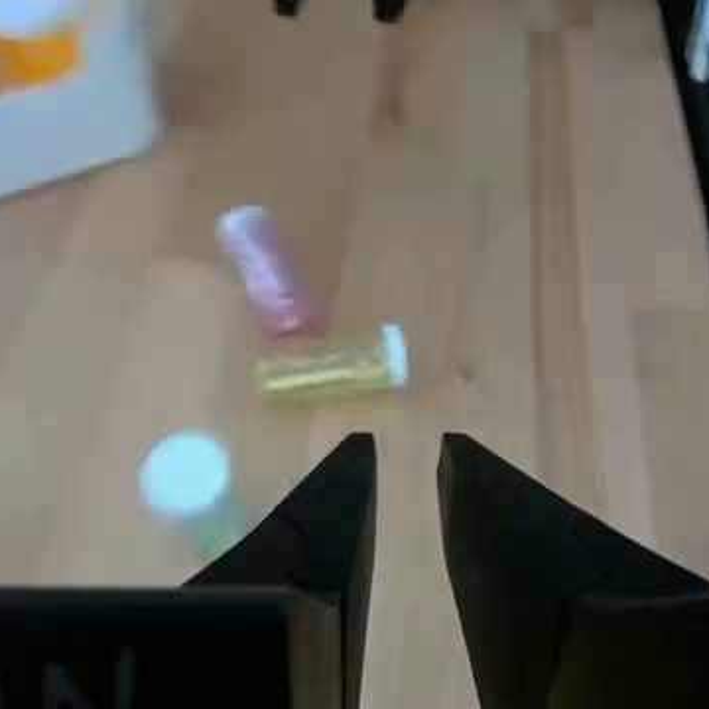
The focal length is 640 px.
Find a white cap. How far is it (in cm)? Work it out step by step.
Position in the image: (186, 473)
Edge pixels: (140, 475), (229, 475)
Size in pixels = 229 - 140 = 89 px
True size ≈ 2.7 cm
Distance = focal length × true size / size in pixels = 640 × 2.7 / 89 = 19.4 cm
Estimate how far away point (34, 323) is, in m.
0.30
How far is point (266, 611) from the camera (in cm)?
3.5
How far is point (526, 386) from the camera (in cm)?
28.4
